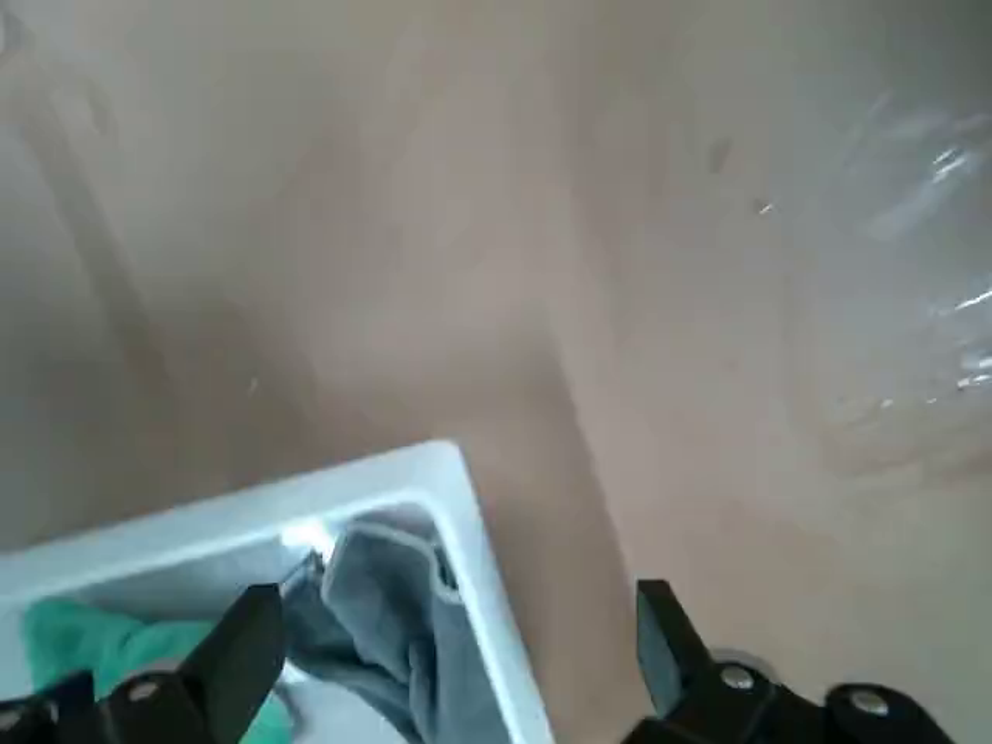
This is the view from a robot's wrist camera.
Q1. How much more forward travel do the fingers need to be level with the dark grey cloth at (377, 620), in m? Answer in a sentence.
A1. The forward distance from the fingertips along the gripper's axis to the dark grey cloth at (377, 620) is 0.159 m.

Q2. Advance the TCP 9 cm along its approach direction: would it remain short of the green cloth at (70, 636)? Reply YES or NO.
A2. YES.

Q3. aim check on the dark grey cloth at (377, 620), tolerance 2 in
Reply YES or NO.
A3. NO.

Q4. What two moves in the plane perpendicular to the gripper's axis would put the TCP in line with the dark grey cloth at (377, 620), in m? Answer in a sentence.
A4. The sideways and vertical offset from the gripper's axis to the dark grey cloth at (377, 620) is 0.058 m left and 0.099 m down.

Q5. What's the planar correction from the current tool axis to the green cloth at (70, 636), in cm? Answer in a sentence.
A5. To center the green cloth at (70, 636) on the tool axis, the gripper moves 23.5 cm left and 11.5 cm down.

